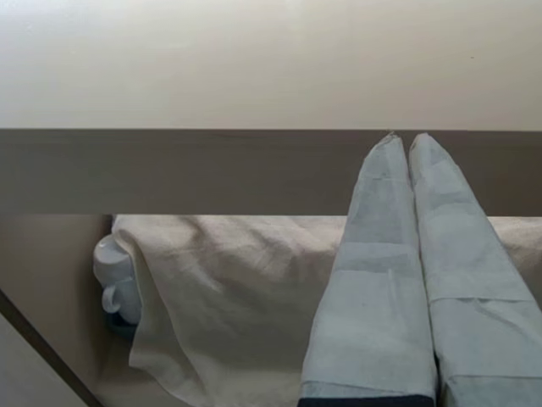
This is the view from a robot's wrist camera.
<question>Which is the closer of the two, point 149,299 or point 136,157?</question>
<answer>Point 136,157</answer>
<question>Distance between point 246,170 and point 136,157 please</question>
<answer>About 8.2 cm</answer>
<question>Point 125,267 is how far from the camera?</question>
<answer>About 75.7 cm</answer>
